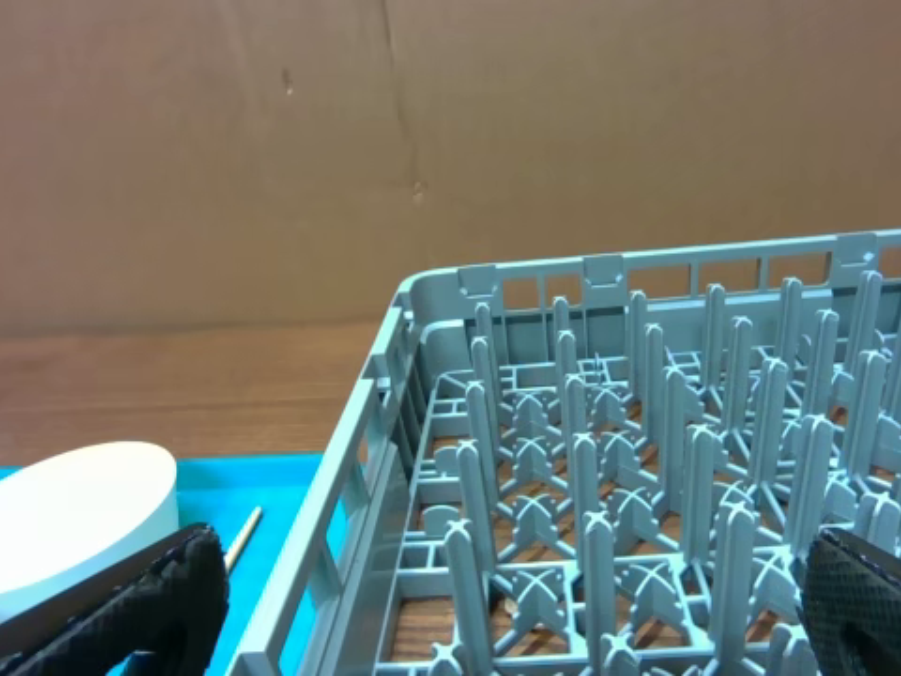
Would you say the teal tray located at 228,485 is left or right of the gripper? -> Easy: left.
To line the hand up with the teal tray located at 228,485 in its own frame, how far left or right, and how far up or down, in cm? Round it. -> You'd move 20 cm left and 19 cm down.
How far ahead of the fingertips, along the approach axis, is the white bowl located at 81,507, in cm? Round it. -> About 19 cm along the axis.
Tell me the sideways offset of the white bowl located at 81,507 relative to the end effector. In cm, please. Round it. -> Around 24 cm left.
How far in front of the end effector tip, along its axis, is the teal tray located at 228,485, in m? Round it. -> 0.26 m or so.
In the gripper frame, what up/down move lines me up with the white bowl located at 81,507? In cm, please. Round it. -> Go 15 cm down.
